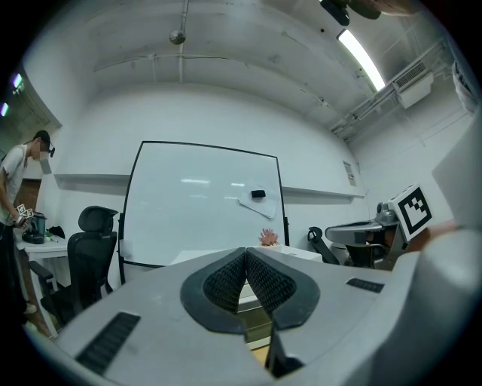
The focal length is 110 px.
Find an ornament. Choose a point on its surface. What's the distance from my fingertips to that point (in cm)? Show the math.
Where the fingertips would meet: pixel (250, 244), depth: about 11.0 cm
Ornament: pixel (269, 237), depth: about 26.8 cm
Ahead = object depth - fingertip depth = 26.8 - 11.0 = 15.8 cm
Right of the fingertips: about 5.8 cm
Down from the fingertips: about 5.7 cm
Distance = sqrt(ahead^2 + right^2 + down^2) = sqrt(15.8^2 + 5.8^2 + 5.7^2) = 17.8 cm
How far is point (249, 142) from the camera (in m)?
1.154
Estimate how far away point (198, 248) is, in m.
0.635
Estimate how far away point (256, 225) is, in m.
0.790
